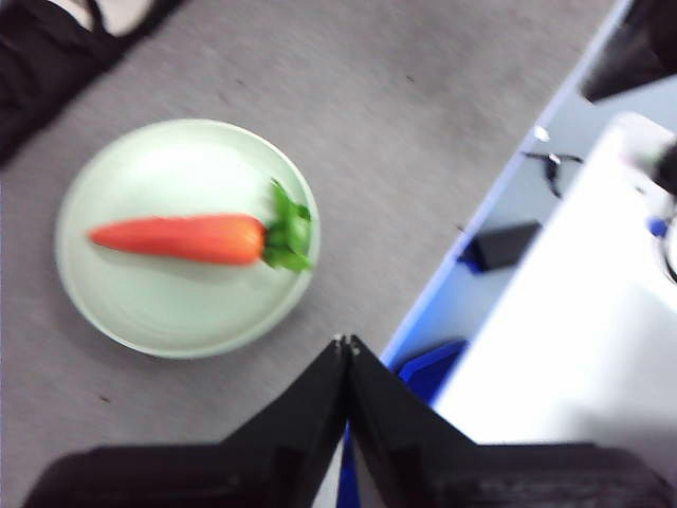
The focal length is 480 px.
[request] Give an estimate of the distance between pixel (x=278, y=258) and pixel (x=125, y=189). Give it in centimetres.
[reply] 15.1 centimetres
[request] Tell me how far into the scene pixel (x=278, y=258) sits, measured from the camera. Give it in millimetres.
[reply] 388 millimetres
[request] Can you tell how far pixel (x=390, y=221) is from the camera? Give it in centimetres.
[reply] 42.8 centimetres
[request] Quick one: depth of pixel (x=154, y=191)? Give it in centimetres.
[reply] 42.0 centimetres
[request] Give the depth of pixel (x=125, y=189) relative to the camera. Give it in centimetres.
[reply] 41.6 centimetres
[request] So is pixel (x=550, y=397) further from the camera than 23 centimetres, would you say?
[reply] Yes
